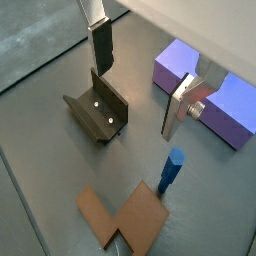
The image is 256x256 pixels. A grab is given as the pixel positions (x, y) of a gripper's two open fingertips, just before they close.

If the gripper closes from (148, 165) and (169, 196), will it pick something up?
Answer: No

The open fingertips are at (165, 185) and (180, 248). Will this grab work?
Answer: No

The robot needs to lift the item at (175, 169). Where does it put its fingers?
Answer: [[158, 158], [183, 179]]

